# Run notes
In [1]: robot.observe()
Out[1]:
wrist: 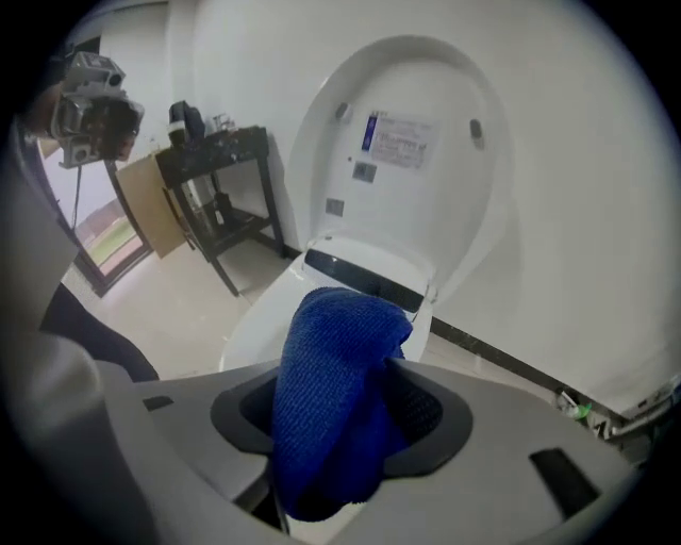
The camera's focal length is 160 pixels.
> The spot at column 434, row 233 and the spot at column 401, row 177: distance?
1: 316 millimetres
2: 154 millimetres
2
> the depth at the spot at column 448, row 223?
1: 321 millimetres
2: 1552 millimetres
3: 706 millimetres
1
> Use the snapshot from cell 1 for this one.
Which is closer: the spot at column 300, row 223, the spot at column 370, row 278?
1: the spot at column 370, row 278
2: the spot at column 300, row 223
1
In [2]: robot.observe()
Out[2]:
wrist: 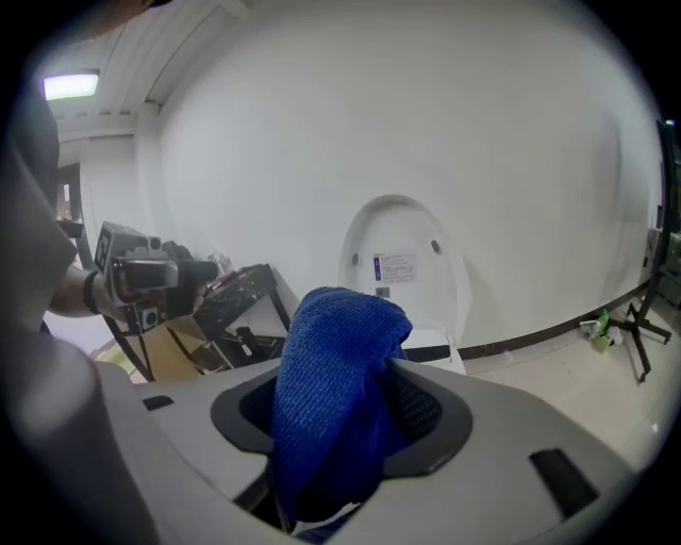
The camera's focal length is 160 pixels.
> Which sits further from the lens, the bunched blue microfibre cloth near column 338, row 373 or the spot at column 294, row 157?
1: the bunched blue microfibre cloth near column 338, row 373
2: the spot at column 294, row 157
2
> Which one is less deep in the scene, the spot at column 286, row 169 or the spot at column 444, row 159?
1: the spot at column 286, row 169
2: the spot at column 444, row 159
2
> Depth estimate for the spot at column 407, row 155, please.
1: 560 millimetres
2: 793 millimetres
1
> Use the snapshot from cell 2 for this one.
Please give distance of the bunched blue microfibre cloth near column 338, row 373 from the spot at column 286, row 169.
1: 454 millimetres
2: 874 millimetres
2
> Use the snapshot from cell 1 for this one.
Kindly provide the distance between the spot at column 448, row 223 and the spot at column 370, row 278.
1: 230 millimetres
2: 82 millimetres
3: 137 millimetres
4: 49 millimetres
1
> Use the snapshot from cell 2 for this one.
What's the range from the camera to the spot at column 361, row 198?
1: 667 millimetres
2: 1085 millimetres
1
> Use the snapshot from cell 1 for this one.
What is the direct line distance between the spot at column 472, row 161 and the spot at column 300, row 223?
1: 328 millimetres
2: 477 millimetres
2
